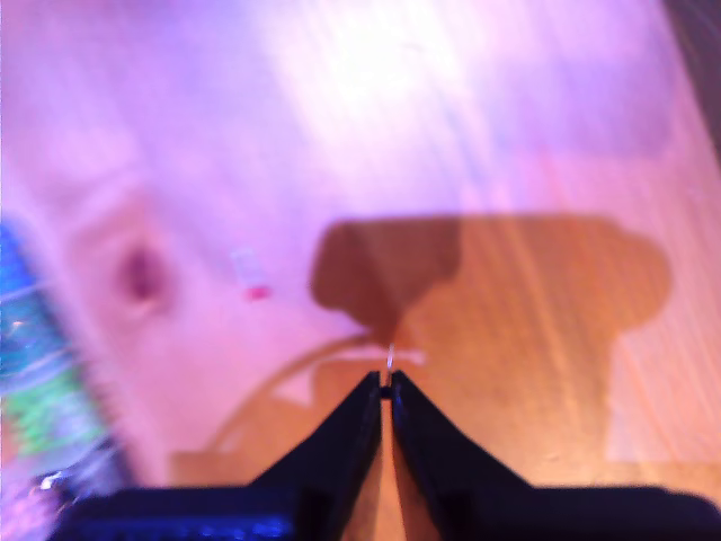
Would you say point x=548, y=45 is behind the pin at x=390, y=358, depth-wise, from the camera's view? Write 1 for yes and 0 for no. 0
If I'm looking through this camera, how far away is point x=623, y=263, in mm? 143
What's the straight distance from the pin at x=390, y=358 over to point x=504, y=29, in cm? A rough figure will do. 10
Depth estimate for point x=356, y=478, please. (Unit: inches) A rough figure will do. 4
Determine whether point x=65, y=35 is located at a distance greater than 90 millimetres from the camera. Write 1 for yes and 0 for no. 1
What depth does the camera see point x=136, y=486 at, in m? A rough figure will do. 0.19
